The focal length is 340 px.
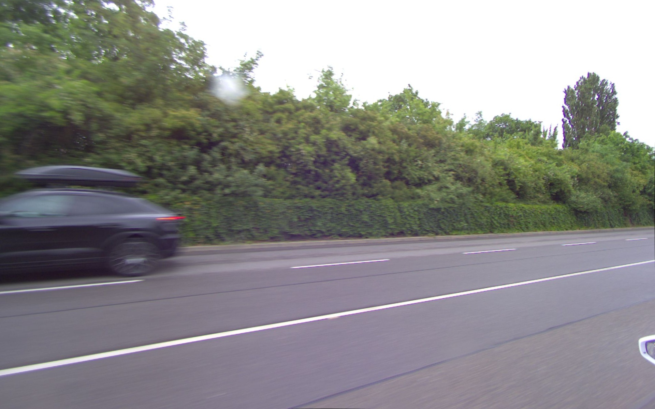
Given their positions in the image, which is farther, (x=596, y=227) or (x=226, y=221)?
(x=596, y=227)

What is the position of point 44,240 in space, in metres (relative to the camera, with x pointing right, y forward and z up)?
(-5.01, 5.88, -0.57)

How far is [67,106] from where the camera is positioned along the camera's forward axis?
8828mm

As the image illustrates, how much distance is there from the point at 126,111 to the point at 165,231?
633 cm

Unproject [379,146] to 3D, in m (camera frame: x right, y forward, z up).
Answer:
(2.13, 14.61, 2.53)

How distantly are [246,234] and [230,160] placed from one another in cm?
249

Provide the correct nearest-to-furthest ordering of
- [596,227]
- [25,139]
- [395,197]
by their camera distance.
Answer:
[25,139]
[395,197]
[596,227]

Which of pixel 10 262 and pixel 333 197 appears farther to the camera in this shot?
pixel 333 197

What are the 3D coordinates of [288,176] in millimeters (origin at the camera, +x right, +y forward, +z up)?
(-1536, 12453, 1083)

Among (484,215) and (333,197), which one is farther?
(484,215)

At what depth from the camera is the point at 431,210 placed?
51.1ft

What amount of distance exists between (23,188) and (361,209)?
34.5 ft

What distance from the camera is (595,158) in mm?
24276

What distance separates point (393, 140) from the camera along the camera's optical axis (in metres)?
16.3

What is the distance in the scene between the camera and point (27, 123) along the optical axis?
8.82 meters

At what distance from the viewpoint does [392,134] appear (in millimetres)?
15771

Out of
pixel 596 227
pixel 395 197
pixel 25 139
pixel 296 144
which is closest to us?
pixel 25 139

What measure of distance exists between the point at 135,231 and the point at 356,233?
8378 mm

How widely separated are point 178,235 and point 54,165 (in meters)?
5.44

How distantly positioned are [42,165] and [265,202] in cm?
624

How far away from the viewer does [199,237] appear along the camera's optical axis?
7.17 metres

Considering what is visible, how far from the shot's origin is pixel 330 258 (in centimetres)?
871

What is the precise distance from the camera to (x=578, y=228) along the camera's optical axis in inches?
813
